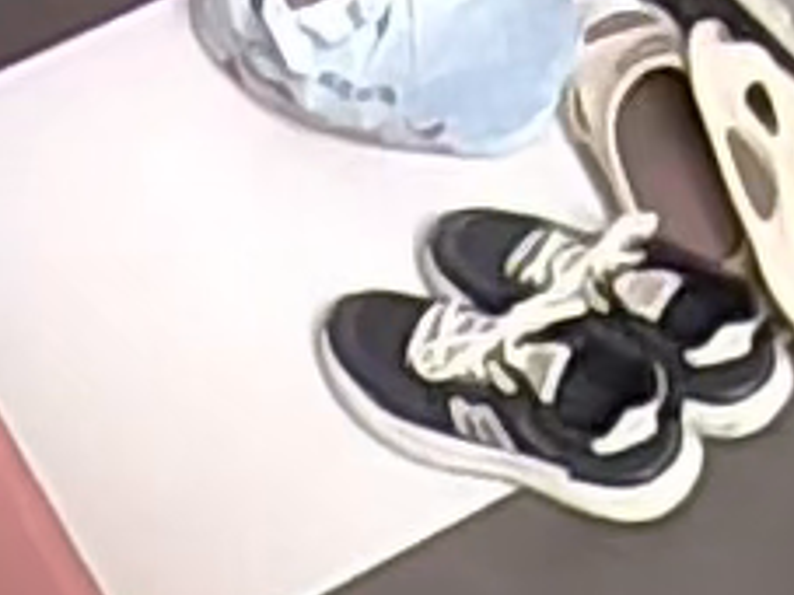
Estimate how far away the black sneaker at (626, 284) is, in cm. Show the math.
Opposite edges: (444, 212), (793, 397)
Physical span across the view: about 29.8 cm
Span in the image = sqrt((793 - 444)^2 + (397 - 212)^2) = 395 px
Focal length: about 2100 px
Depth = focal length * physical span / span in the image = 2100 * 29.8 / 395 = 158.4 cm
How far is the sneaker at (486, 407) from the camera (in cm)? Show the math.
Opposite edges: (317, 332), (705, 451)
Physical span across the view: about 29.8 cm
Span in the image = sqrt((705 - 317)^2 + (451 - 332)^2) = 406 px
Depth = focal length * physical span / span in the image = 2100 * 29.8 / 406 = 154.1 cm
